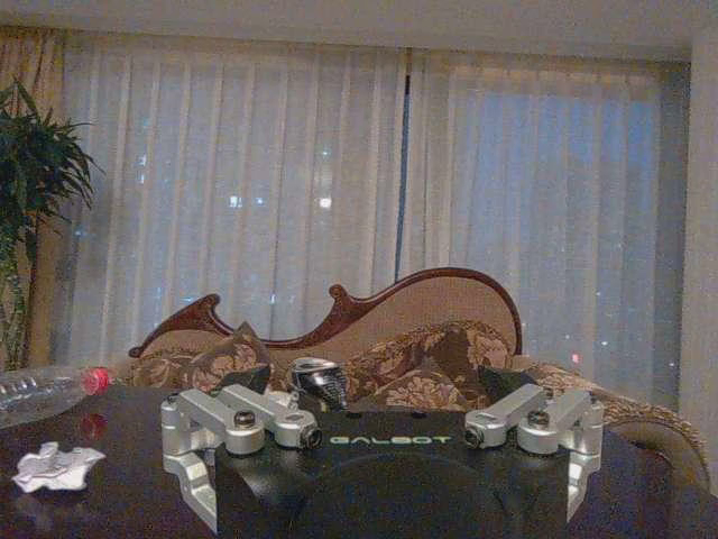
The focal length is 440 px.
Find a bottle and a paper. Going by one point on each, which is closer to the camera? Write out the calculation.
Bottle: pixel (34, 393), depth ≈ 50.0 cm
Paper: pixel (58, 471), depth ≈ 36.5 cm
Comparison: 36.5 < 50.0
Answer: paper
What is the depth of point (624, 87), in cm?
262.3
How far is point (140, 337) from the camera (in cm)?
259.4
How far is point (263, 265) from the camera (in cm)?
259.7
